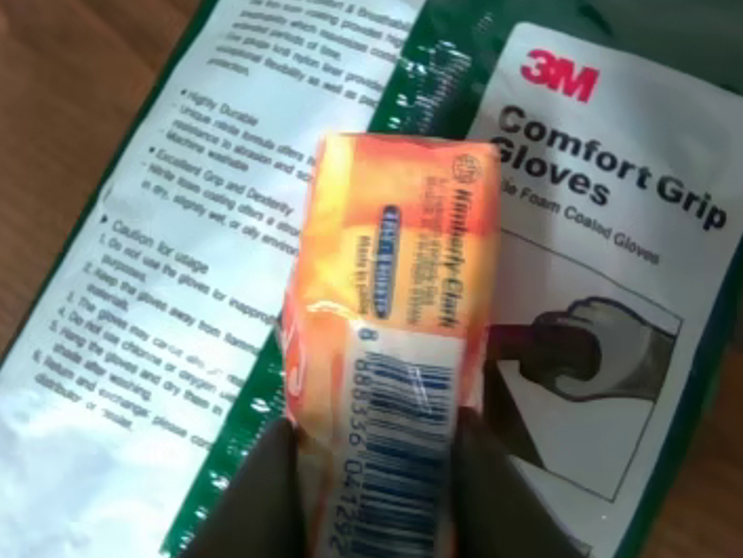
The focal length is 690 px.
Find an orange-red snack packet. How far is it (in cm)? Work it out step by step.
Pixel: (392, 279)
Opposite edges: (286, 360), (478, 382)
Apparent span = sqrt((478 - 286)**2 + (382 - 360)**2) = 193 px
Real span ~ 2.5 cm
Distance from the camera = focal length * real span / apparent span = 690 * 2.5 / 193 = 8.9 cm
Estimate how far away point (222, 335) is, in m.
0.14
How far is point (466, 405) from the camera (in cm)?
8.6
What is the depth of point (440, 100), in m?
0.14
